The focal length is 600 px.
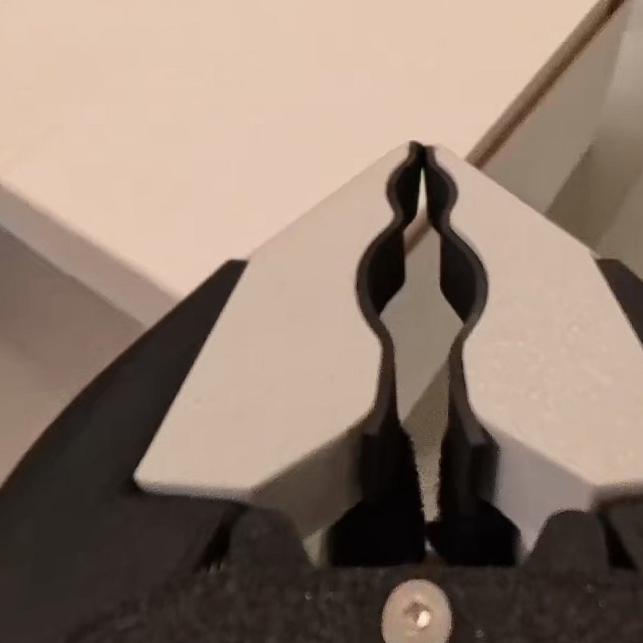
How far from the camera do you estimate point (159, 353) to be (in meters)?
0.087

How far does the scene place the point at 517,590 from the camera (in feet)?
0.179

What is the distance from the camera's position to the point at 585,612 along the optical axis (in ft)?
0.171

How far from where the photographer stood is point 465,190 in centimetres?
10.7

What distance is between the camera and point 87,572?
6.7cm

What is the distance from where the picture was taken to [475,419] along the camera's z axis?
0.236ft

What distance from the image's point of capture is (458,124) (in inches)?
8.20

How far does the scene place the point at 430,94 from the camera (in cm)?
21.9
